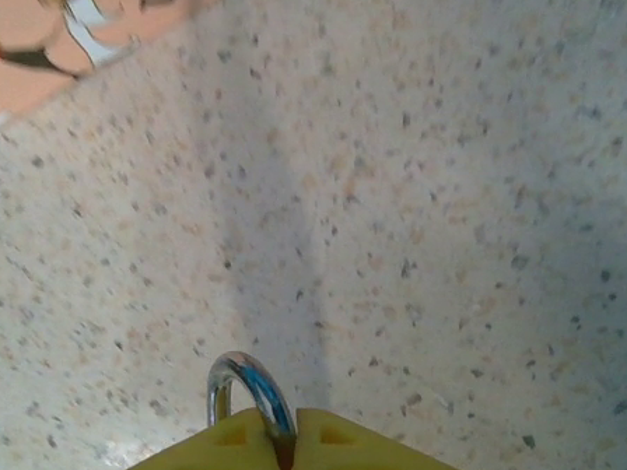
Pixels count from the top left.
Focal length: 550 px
Operator: Which is the more faraway one, the spot at pixel (487, 420) or the padlock at (248, 385)?
Robot: The spot at pixel (487, 420)
Operator: Say how far the spot at pixel (517, 328) is from the padlock at (248, 385).
Robot: 0.070 m
Operator: What is the distance between the camera and the spot at pixel (584, 293)?
Robot: 0.125 m
Operator: Would you say the spot at pixel (501, 56) sits under 0.07 m away from the camera?
Robot: Nope
